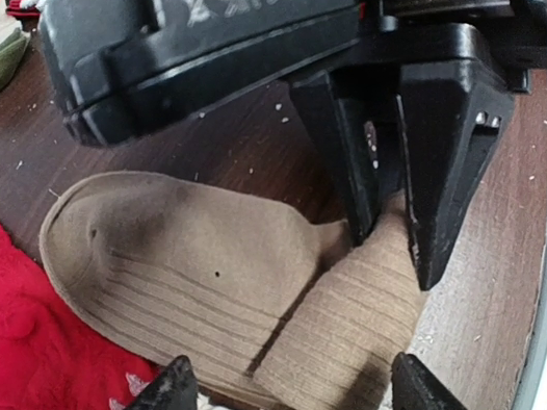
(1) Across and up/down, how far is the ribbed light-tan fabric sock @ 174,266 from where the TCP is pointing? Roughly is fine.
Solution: 0.05 metres left / 0.00 metres up
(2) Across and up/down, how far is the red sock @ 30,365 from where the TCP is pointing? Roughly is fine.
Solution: 0.11 metres left / 0.02 metres down
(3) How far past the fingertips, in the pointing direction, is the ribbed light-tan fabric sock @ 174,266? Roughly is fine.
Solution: approximately 0.05 metres
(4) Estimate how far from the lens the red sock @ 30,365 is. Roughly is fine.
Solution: approximately 0.11 metres
